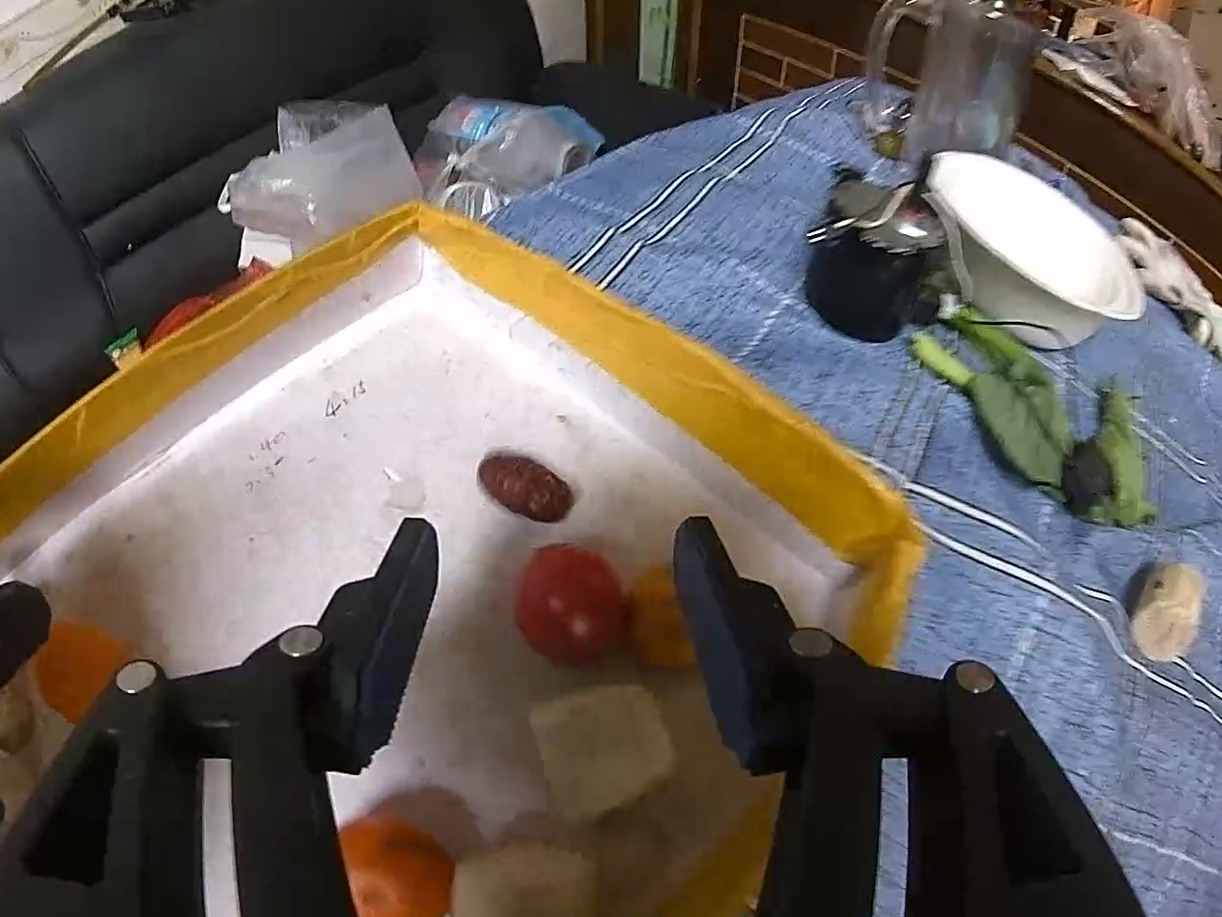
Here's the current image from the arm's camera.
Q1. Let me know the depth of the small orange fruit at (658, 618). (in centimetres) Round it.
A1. 13

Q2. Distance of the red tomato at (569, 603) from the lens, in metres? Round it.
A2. 0.13

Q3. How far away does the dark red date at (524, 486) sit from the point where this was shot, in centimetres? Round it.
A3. 17

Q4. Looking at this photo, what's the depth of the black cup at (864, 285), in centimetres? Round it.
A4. 20

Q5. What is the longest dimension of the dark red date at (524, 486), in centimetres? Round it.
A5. 3

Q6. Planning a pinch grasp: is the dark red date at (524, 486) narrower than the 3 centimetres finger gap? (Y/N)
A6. Y

